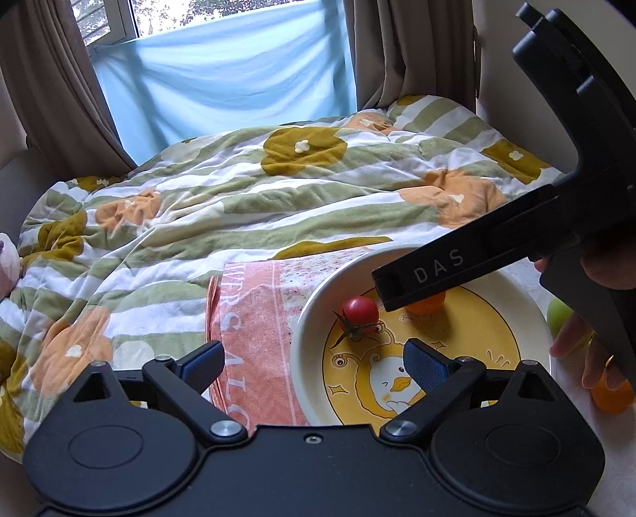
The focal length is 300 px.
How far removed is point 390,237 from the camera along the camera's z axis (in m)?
0.578

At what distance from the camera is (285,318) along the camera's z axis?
26.2 cm

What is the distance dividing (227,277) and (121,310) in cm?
42.3

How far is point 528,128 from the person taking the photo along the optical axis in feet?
2.865

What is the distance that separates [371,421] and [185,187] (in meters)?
0.843

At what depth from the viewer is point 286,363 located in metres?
0.232

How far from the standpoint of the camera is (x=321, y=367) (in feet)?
0.700

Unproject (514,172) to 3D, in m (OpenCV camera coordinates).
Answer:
(0.605, -0.311, 0.697)

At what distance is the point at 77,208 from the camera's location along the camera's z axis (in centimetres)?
80.2

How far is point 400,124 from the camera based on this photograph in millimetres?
1010

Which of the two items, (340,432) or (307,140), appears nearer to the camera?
(340,432)

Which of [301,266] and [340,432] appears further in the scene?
[301,266]

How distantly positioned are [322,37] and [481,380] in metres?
1.463

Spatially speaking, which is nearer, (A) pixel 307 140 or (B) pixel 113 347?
(B) pixel 113 347

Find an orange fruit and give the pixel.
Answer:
[612, 396]

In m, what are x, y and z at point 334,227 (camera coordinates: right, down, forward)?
(0.046, -0.102, 0.620)

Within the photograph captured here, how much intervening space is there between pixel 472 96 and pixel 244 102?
1095mm

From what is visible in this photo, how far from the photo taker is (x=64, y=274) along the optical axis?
1.941 feet
